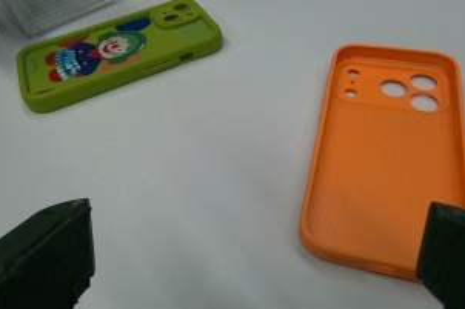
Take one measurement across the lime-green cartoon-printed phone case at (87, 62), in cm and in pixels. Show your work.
Actual size ~ 14.9 cm
Edges: (20, 85), (213, 21)
Apparent size = sqrt((213 - 20)**2 + (85 - 21)**2) = 203 px
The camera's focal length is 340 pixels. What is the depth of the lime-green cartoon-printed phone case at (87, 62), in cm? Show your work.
Distance = focal length * actual size / apparent size = 340 * 14.9 / 203 = 25.0 cm
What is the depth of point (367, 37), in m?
0.252
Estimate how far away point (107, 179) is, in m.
0.195
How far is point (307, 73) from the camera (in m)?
0.234
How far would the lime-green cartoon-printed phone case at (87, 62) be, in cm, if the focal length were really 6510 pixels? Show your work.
Distance = focal length * actual size / apparent size = 6510 * 14.9 / 203 = 477.8 cm
